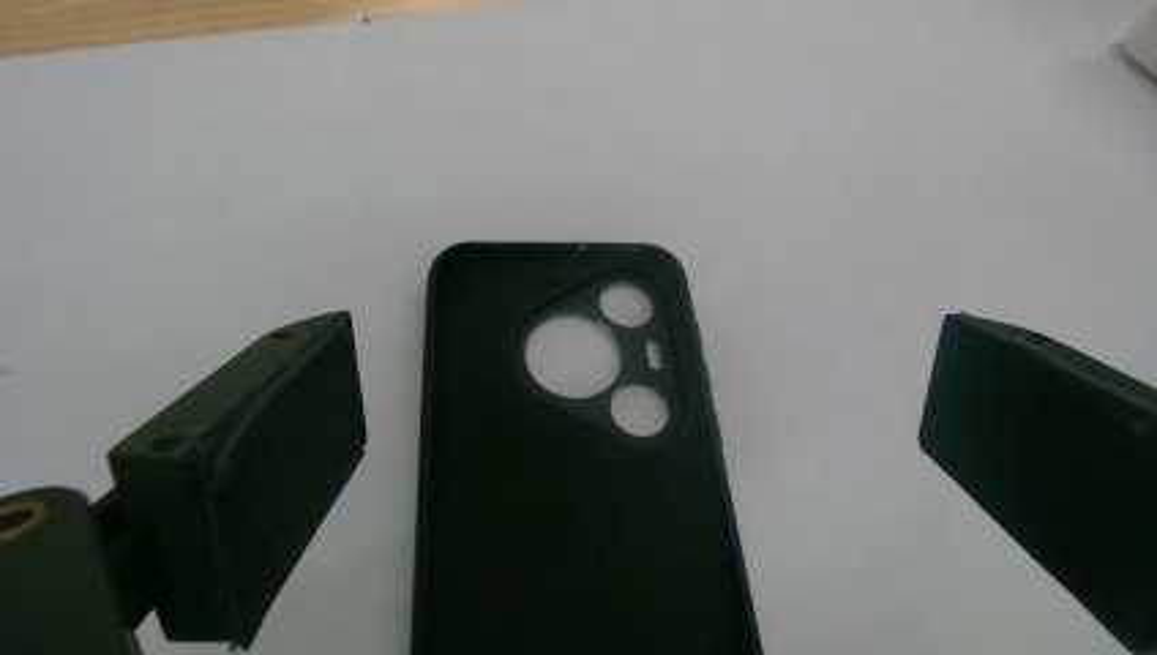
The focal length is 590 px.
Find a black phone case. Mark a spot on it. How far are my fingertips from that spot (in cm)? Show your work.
Where the fingertips would meet: at (631, 338), depth ≈ 11.2 cm
Black phone case: at (579, 558), depth ≈ 14.9 cm
Ahead = object depth - fingertip depth = 14.9 - 11.2 = 3.7 cm
Right of the fingertips ≈ -1.0 cm
Down from the fingertips ≈ 5.6 cm
Total distance = √(ahead² + right² + down²) = √(3.7² + (-1.0)² + 5.6²) = 6.8 cm
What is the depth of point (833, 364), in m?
0.192
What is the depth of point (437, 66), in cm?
24.4
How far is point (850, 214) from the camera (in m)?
0.230
